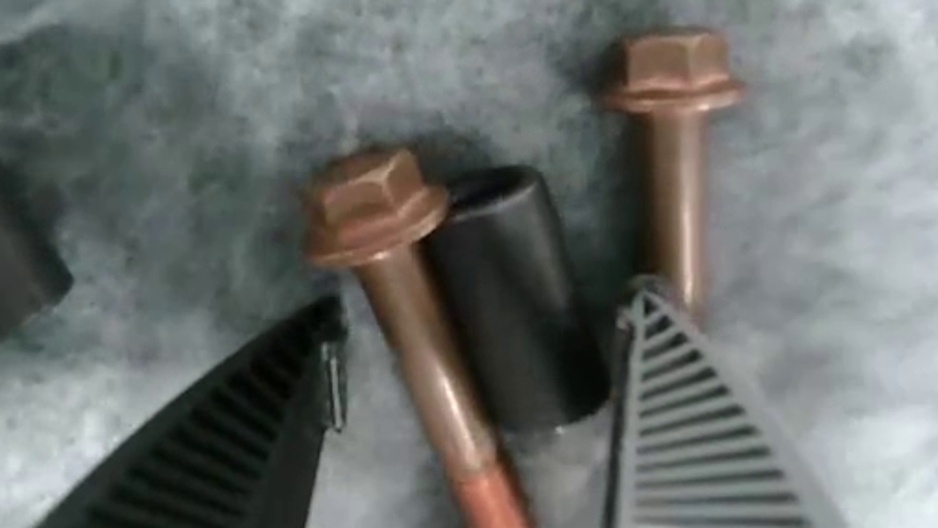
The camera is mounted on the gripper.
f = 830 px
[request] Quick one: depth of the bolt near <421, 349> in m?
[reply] 0.117 metres.
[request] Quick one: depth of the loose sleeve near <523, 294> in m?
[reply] 0.114 metres.
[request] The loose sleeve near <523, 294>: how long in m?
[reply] 0.039 metres.
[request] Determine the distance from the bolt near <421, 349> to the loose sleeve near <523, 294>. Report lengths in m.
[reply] 0.016 metres.
